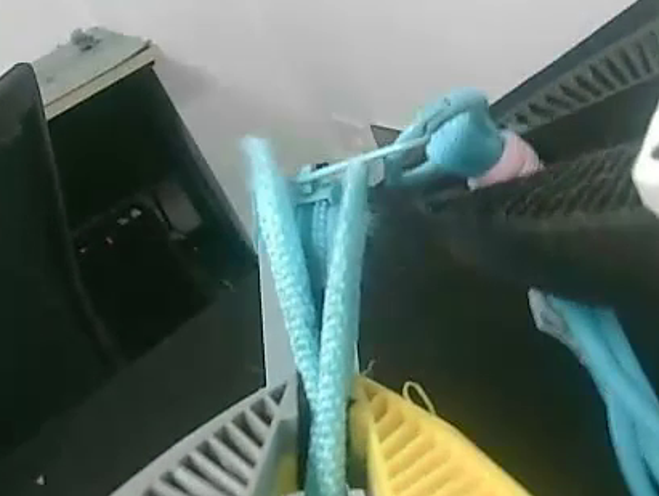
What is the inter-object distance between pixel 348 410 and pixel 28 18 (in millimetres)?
1670

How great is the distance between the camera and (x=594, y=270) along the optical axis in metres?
0.123

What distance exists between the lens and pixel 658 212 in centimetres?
10.4

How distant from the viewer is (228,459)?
0.346 feet

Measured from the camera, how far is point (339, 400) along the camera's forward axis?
4.74 inches

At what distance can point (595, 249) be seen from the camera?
0.120 metres

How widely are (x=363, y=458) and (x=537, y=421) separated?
212mm

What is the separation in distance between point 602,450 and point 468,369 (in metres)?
0.078

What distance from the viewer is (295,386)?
0.125 metres

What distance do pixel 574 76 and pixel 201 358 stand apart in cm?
33.1

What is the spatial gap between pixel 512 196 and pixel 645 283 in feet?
0.115

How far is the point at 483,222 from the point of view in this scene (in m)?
0.145

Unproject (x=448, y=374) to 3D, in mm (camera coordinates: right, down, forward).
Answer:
(57, 61, 348)

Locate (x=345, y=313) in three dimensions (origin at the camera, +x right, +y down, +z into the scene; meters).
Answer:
(0.003, 0.012, 0.128)

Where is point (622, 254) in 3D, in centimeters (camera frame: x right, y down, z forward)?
(4.8, 0.1, 11.5)

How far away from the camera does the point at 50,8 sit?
1590 millimetres

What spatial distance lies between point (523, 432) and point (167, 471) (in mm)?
234

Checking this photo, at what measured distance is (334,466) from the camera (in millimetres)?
116
